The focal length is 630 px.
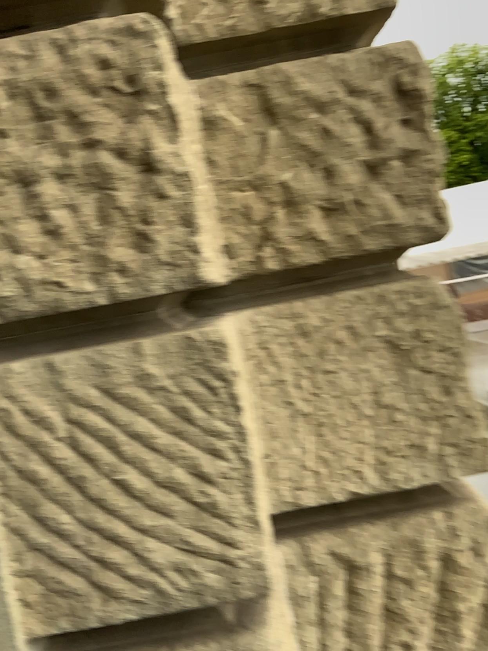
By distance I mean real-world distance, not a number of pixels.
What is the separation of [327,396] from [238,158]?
549mm

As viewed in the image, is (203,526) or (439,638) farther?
(439,638)

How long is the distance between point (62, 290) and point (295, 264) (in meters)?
0.53

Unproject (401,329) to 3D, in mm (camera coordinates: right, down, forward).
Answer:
(340, 7, 1365)

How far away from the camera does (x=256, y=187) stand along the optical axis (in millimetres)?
1343

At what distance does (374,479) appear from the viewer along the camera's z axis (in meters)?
1.38

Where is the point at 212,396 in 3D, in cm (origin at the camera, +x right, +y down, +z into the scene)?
(-5, 11, 101)

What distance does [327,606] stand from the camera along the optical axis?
1.39m

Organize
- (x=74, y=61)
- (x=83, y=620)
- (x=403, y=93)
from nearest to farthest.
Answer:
(x=74, y=61)
(x=83, y=620)
(x=403, y=93)

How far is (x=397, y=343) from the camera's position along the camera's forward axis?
4.49ft

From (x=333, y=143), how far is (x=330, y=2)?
0.29 m

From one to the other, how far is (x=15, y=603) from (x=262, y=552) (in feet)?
1.31

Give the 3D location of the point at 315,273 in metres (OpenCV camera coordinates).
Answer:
(0.16, -0.12, 1.44)

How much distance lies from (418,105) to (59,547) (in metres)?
1.10

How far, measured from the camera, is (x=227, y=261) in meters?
1.25

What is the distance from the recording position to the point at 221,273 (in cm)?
114

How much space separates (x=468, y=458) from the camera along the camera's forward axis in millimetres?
1379

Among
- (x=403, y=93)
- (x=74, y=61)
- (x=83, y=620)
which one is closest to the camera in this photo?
(x=74, y=61)

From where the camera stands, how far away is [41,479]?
102 centimetres

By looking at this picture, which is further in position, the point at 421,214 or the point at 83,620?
the point at 421,214

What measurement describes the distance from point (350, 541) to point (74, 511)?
64cm

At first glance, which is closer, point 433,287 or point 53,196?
point 53,196

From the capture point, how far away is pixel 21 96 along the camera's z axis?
98 cm
